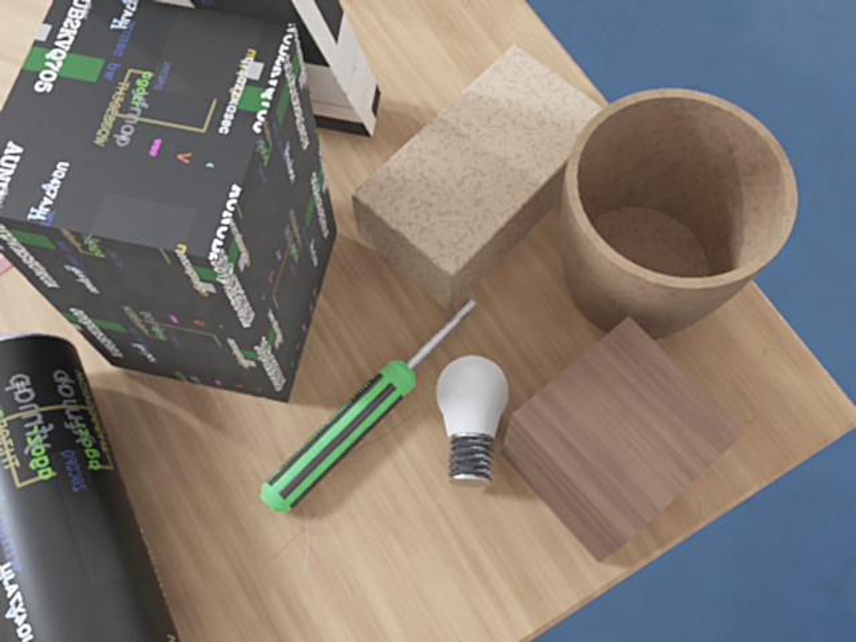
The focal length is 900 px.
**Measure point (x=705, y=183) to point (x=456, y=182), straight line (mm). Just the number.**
98

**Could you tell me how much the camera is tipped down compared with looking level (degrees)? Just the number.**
68

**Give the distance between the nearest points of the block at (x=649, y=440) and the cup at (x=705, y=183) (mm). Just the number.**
6

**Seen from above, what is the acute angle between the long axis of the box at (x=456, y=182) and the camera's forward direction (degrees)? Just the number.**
43

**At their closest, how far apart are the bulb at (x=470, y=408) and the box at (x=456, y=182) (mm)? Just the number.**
26

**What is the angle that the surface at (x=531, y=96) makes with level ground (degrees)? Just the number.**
0

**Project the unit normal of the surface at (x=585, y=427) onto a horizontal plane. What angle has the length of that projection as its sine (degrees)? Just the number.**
0

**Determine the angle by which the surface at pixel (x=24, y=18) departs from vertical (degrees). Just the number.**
90

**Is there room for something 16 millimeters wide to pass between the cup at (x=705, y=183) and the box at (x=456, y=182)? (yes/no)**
No.

